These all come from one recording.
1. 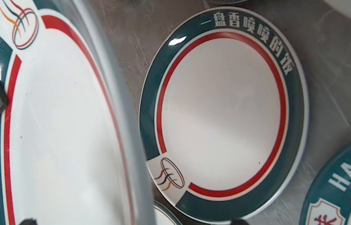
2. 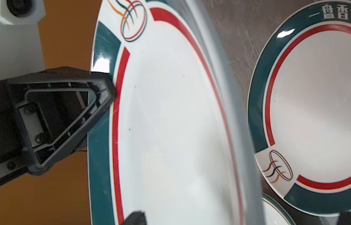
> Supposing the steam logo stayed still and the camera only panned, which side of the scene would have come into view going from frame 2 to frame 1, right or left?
right
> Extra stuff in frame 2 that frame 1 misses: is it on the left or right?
left
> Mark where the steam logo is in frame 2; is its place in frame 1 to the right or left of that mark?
left
